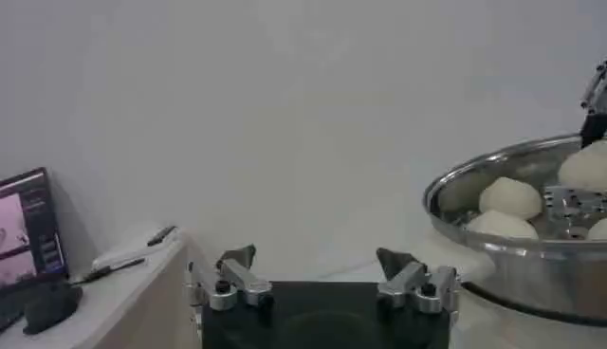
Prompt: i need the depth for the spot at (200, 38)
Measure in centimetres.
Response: around 65.8 centimetres

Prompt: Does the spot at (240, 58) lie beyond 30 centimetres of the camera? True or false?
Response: true

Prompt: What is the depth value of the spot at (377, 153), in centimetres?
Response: around 67.7 centimetres

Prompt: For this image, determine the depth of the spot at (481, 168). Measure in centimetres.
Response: around 46.1 centimetres

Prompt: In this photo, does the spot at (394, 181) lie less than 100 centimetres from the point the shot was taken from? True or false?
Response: true

